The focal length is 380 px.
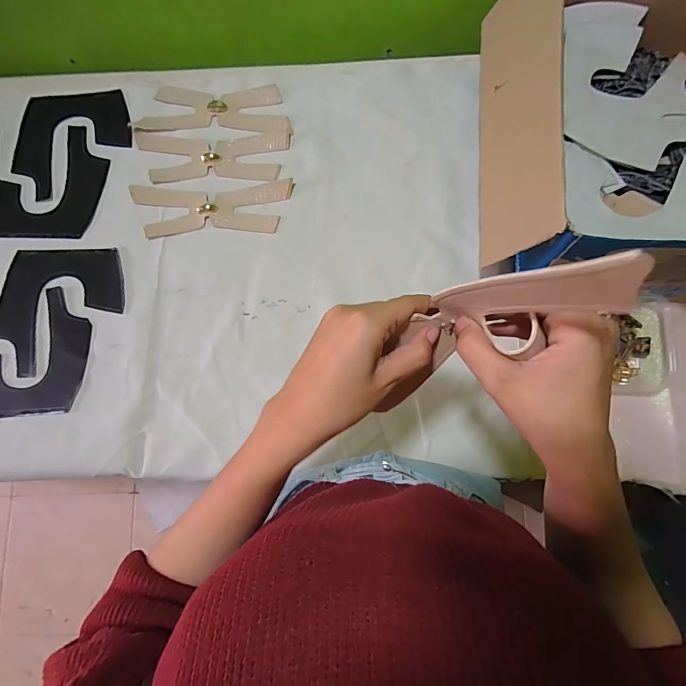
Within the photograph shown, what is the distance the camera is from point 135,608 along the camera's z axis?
258 millimetres

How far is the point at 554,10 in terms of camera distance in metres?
0.388

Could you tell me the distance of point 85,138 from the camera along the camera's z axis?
22.68 inches

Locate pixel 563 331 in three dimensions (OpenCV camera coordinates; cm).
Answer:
(11.7, -0.6, 20.2)

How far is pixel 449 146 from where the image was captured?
548 millimetres

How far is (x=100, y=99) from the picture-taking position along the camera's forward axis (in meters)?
0.582

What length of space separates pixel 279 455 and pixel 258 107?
1.799 feet

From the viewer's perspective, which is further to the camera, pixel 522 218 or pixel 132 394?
pixel 132 394

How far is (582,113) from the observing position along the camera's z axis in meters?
0.457

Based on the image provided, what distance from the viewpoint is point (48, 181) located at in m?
0.572

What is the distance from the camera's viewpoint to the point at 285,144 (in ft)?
1.847

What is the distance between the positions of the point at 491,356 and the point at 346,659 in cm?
16.2

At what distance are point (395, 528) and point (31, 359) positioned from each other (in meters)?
0.569

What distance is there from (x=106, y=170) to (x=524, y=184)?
57.9 centimetres

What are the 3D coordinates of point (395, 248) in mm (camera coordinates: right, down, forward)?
(74, -134, 541)

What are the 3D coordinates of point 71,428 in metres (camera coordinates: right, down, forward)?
(-0.366, 0.116, 0.514)

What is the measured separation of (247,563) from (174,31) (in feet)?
2.376

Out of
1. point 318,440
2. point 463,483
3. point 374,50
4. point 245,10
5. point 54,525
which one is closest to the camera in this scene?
point 318,440

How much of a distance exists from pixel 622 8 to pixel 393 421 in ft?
1.932

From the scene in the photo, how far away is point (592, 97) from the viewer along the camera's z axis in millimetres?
464

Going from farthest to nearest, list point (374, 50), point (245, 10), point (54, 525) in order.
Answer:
point (54, 525) > point (374, 50) > point (245, 10)

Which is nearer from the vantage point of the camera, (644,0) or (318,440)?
(318,440)
